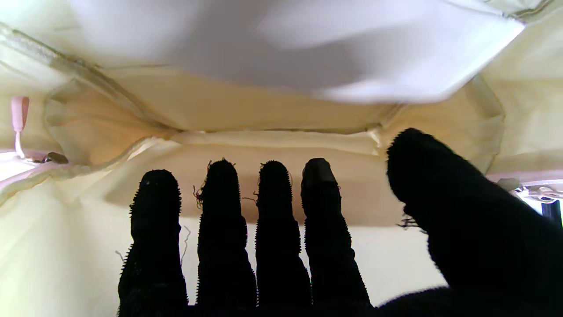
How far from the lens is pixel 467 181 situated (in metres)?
0.060

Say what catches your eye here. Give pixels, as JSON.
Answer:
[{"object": "pale pouch", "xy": [352, 48]}]
